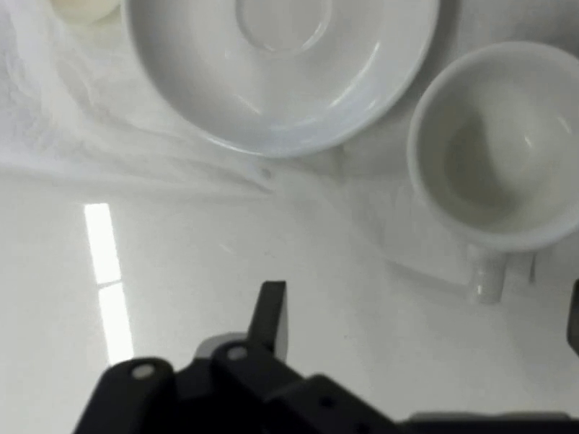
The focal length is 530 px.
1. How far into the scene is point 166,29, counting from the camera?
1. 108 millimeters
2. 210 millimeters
2. 210 millimeters
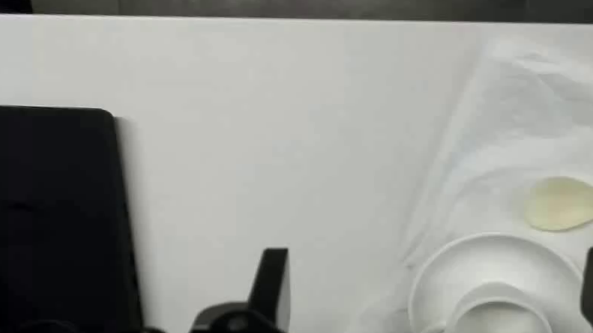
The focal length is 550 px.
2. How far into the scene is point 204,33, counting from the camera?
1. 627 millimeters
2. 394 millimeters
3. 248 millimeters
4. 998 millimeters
2. 394 millimeters
